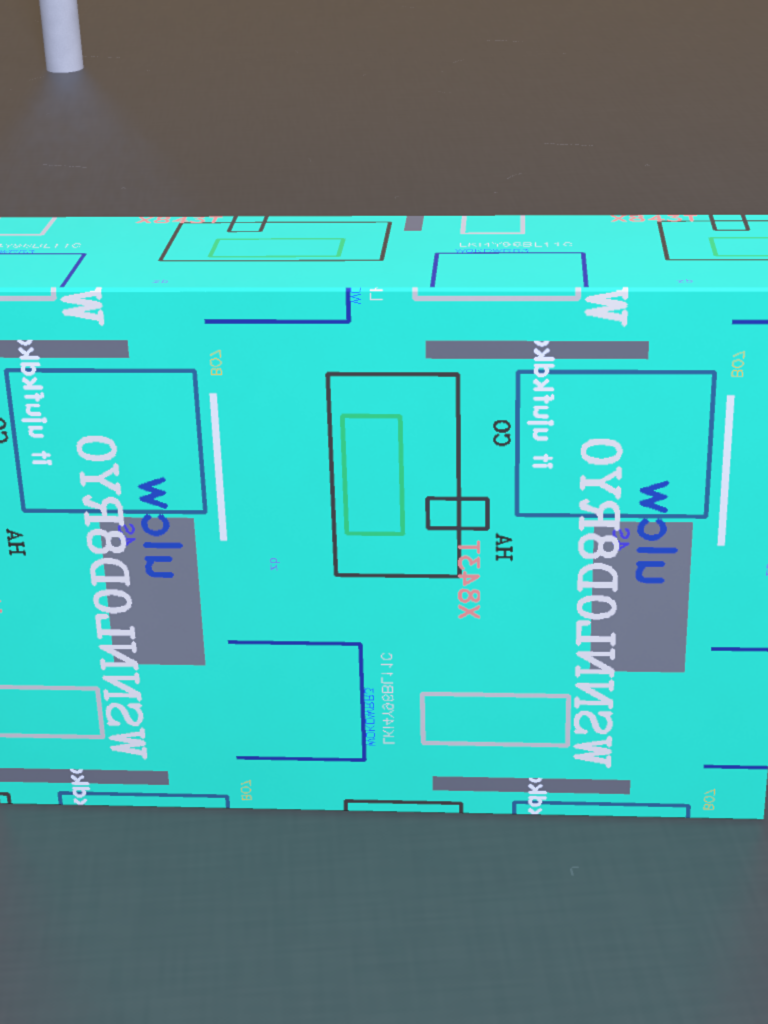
Prompt: I want to know how far the point at (x=209, y=19) is from the camera.
Response: Roughly 154.5 centimetres from the viewpoint.

Prompt: Between the point at (x=589, y=336) and the point at (x=86, y=309), what's the distance?
Response: The distance is about 12.5 centimetres.

Prompt: Which is farther away in this picture, the point at (x=86, y=309) or the point at (x=102, y=182)?
Response: I'd go with the point at (x=102, y=182).

Prompt: how far between the point at (x=626, y=739) and the point at (x=476, y=779)
Response: Estimated: 4.3 centimetres.

Prompt: Estimate the camera's range to the point at (x=476, y=779).
Response: Roughly 50.5 centimetres.

Prompt: From where this photo was taken, how far away is the point at (x=589, y=336)?
Response: The camera is 44.5 centimetres from the point at (x=589, y=336).

